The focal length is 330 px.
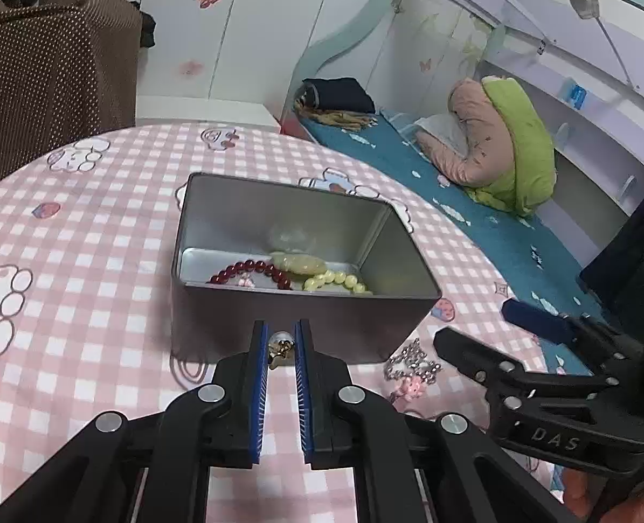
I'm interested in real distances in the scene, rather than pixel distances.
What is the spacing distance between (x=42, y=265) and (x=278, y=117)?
62.32 inches

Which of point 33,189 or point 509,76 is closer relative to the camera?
point 33,189

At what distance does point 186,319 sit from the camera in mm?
147

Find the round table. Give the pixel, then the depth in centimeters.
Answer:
(28, 370), 12.5 centimeters

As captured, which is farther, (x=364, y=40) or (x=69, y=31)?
(x=364, y=40)

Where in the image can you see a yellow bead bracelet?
[337, 281]

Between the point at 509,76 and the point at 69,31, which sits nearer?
the point at 69,31

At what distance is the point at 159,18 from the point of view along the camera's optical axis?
1.00 m

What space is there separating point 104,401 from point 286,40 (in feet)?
5.25

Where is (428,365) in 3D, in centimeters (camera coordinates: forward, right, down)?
(23.1, 8.0, 7.7)

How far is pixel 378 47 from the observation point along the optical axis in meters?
1.46

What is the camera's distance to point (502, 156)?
1234 mm

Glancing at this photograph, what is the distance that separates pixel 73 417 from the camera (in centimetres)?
12.2

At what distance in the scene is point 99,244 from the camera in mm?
207

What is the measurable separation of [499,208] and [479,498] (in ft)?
5.16

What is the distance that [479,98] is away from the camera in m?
1.29

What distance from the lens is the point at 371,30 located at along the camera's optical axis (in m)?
1.37

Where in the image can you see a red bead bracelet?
(250, 266)

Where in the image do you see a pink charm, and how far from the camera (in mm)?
(411, 386), 213 mm

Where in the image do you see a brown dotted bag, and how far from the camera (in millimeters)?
(35, 69), 429 millimeters

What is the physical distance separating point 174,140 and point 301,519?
38.6 centimetres

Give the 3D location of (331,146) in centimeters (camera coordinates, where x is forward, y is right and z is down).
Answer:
(122.2, 4.3, -43.6)

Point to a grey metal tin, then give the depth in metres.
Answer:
[337, 328], 0.173 metres
